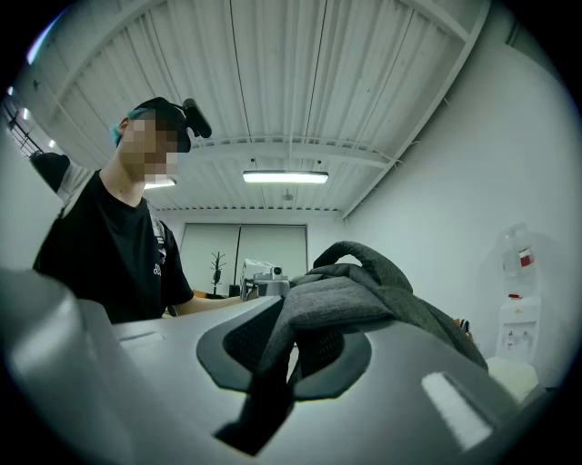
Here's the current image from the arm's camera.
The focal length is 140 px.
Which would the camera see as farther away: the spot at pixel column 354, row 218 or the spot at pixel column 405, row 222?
spot at pixel column 354, row 218

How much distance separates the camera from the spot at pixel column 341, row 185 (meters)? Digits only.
2.39

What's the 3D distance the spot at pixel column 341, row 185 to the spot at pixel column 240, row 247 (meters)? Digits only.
2.50

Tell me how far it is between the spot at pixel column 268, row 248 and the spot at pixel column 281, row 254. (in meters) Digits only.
0.32

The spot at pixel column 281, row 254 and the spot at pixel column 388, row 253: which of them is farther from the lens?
spot at pixel column 281, row 254

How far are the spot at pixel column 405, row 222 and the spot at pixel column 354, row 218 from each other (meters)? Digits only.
1.39

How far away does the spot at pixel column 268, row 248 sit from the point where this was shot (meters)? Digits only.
3.05

